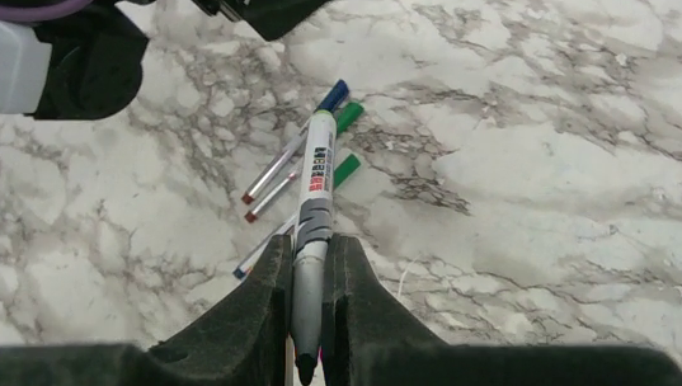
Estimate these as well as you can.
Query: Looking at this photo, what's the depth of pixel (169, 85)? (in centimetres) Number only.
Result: 56.0
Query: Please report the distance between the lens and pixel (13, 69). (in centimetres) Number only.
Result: 29.6
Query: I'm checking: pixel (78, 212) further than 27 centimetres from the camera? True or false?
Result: True.
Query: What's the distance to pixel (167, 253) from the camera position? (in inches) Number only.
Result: 19.0
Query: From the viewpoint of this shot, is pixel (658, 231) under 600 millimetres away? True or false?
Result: True.
